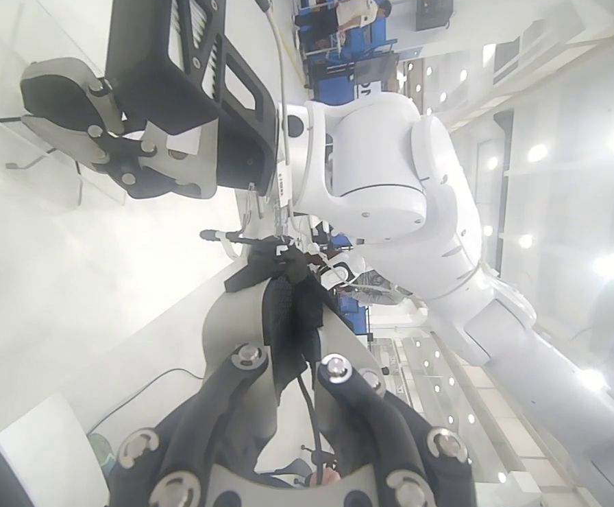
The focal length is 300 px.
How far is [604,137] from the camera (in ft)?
13.369

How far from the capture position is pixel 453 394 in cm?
528.5

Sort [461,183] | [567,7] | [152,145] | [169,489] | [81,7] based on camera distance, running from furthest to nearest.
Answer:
[567,7] → [81,7] → [461,183] → [152,145] → [169,489]

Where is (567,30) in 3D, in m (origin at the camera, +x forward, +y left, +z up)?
(4.216, -3.207, 2.686)

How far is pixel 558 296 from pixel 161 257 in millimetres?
5752

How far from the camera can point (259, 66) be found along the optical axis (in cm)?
313.8

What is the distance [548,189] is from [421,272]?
576.5cm

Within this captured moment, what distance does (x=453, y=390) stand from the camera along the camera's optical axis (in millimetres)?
5336

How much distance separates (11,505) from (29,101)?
0.589 m

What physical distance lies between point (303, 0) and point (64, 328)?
6057 millimetres

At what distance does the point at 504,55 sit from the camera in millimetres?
5181

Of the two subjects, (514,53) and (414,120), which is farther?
(514,53)

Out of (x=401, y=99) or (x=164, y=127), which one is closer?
(x=164, y=127)

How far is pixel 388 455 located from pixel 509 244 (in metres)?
6.443

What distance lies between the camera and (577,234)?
433.5cm

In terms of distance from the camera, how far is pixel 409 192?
0.785 ft

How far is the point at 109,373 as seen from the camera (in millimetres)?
998

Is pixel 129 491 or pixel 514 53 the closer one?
pixel 129 491

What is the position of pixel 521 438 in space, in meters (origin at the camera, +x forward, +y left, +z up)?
(4.580, -3.404, -2.951)

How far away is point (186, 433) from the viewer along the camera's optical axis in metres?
0.068

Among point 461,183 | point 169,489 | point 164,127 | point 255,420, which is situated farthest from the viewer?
point 461,183

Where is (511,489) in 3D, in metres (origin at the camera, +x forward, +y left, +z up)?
(4.056, -2.940, -3.408)

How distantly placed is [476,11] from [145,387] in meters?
5.903
